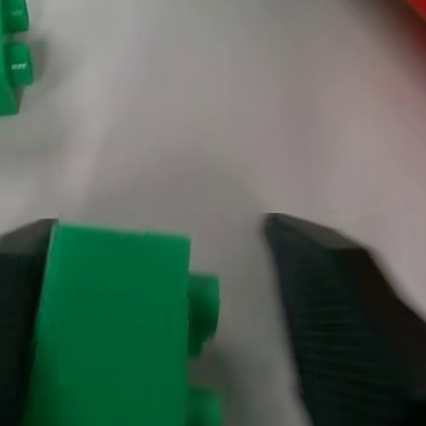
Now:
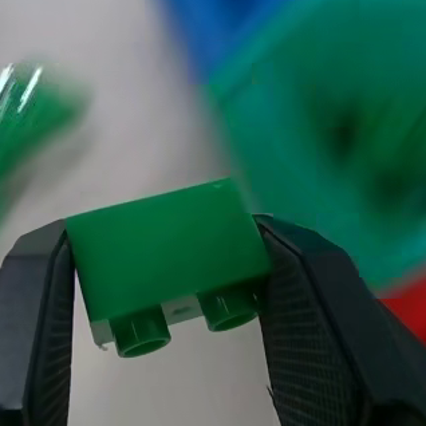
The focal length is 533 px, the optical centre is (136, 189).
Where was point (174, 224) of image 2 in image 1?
moved
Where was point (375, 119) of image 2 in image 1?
out of view
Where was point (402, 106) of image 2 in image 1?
out of view
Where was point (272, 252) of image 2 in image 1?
on the gripper
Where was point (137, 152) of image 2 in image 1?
out of view
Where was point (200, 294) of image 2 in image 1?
on the gripper
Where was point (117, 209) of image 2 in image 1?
moved
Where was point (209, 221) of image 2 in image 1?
moved
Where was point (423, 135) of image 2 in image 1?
out of view
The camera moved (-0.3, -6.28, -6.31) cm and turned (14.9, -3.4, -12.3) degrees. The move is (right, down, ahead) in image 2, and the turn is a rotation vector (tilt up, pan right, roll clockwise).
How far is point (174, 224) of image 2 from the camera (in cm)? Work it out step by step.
In image 1: it moved, so can't triangulate
Depth: about 9.0 cm
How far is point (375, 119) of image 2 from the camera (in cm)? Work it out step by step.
In image 1: out of view, so can't triangulate
Depth: about 24.9 cm
